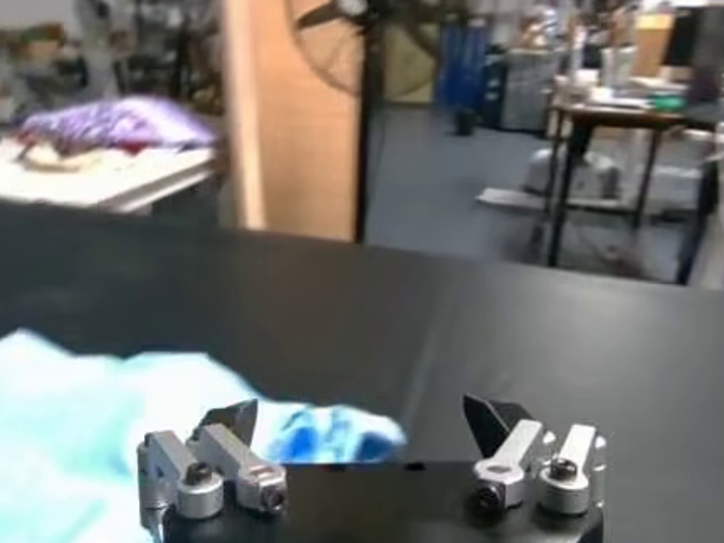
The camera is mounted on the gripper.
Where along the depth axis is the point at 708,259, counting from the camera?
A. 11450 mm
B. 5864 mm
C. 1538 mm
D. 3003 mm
C. 1538 mm
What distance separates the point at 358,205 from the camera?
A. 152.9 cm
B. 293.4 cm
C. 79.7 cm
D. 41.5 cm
A. 152.9 cm
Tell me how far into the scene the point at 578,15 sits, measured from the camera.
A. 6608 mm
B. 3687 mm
B. 3687 mm
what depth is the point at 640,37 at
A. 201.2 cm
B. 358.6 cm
B. 358.6 cm
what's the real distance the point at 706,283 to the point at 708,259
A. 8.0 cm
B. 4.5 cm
A. 8.0 cm
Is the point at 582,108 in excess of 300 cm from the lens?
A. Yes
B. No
B. No
